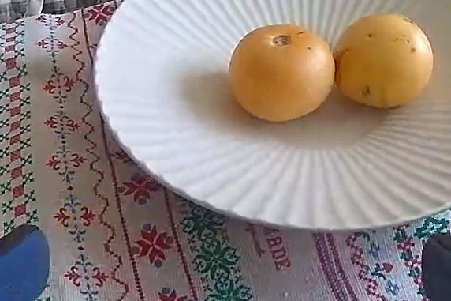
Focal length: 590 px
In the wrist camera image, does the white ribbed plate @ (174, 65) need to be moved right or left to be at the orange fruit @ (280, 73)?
right
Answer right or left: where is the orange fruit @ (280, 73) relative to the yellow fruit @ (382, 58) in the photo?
left
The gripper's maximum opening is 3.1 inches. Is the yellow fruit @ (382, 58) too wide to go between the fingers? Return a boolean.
false
